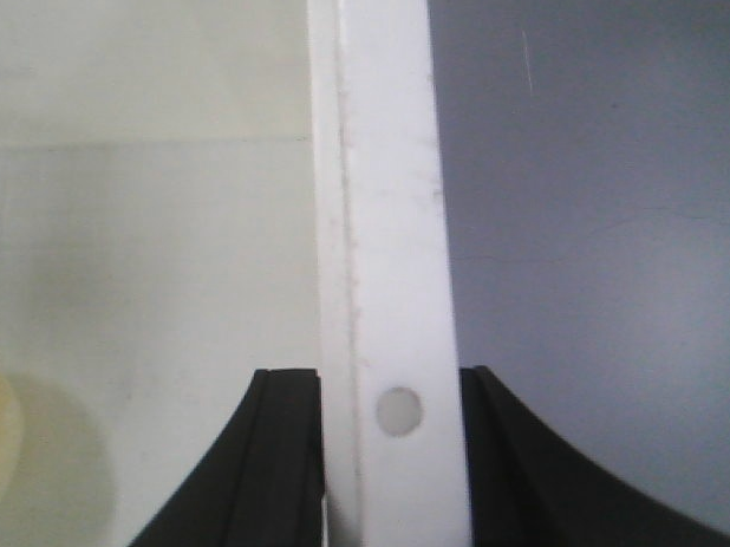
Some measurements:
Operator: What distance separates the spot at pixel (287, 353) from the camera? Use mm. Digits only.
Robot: 297
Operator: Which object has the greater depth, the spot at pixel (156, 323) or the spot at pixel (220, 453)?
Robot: spot at pixel (156, 323)
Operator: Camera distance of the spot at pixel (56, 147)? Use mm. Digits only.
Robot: 311
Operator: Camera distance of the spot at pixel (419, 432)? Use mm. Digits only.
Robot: 79
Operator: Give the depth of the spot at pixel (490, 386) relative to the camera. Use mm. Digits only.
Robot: 102
